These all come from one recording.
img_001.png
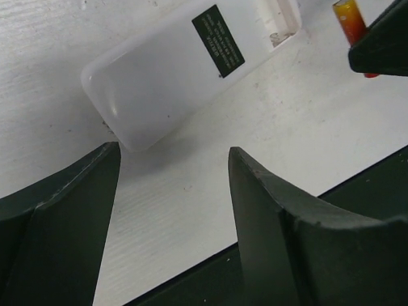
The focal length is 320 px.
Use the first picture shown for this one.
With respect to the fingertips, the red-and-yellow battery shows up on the right side of the frame.
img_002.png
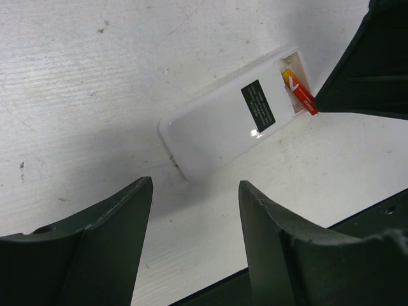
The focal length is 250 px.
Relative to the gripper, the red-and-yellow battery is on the right.
